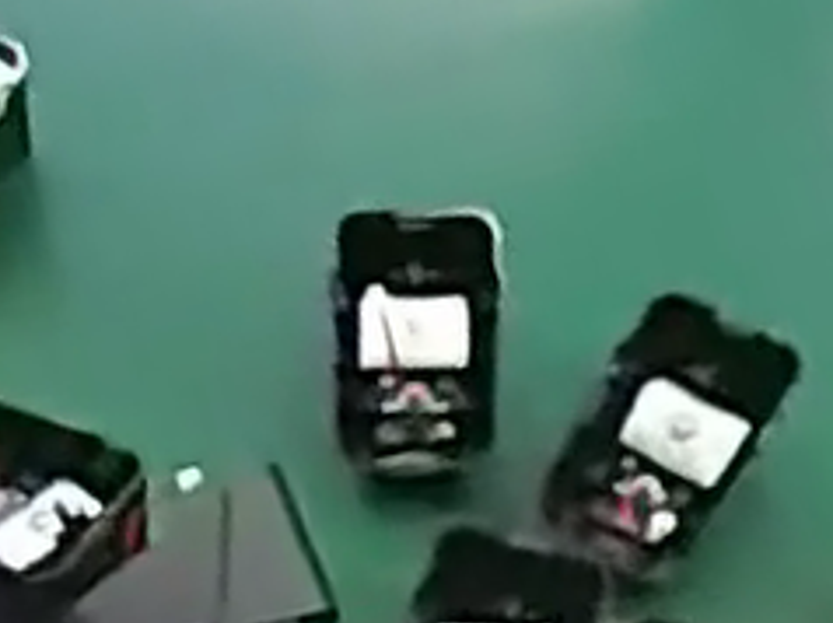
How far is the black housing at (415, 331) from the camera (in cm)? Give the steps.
Edges: (415, 213), (415, 487)
Physical span ≈ 7.1 cm
Apparent span = 487 - 213 = 274 px
Focal length ≈ 2200 px
Distance from the camera = focal length × physical span / apparent span = 2200 × 7.1 / 274 = 57.0 cm
